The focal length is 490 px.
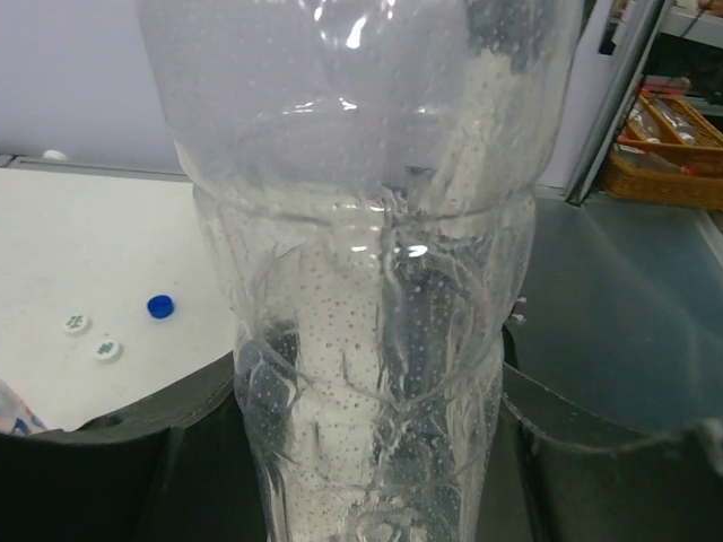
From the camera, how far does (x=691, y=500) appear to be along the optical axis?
0.03 metres

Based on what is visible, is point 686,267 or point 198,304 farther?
point 686,267

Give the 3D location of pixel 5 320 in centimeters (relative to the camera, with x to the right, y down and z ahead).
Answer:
(-43.5, 6.0, 61.5)

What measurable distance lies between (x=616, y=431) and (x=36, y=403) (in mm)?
622

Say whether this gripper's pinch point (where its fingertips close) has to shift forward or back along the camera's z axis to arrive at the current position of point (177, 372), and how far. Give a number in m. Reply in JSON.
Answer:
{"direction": "forward", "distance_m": 0.426}

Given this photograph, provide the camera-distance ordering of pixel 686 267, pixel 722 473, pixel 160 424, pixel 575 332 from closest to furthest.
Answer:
pixel 722 473
pixel 160 424
pixel 575 332
pixel 686 267

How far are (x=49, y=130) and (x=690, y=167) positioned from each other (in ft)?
3.80

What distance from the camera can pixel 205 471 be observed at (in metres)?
0.07

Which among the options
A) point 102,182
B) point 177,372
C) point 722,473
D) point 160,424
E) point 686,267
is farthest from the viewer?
point 102,182

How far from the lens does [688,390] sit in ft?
1.92

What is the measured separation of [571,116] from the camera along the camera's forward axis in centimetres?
75.7

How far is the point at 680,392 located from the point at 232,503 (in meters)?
0.66

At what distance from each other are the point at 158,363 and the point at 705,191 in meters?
0.91

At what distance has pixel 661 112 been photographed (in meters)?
1.02

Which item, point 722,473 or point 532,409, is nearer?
point 722,473

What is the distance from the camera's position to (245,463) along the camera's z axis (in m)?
0.09

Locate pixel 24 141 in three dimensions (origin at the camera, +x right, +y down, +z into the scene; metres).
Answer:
(-0.588, -0.226, 0.881)

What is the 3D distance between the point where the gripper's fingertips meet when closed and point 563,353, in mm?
539

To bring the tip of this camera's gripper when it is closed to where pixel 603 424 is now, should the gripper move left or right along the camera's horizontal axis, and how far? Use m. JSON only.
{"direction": "right", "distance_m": 0.035}

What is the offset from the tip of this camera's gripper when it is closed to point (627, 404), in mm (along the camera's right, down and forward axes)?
(319, 143, 419)

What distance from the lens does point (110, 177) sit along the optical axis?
2.695ft

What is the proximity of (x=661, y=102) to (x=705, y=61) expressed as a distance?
21.9 cm

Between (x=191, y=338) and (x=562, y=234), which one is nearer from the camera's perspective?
(x=191, y=338)

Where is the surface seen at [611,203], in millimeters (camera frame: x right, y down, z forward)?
(445, -120, 843)

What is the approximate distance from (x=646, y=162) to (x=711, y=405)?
0.46 m

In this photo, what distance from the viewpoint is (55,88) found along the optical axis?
805 mm

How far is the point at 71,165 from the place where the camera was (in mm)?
866
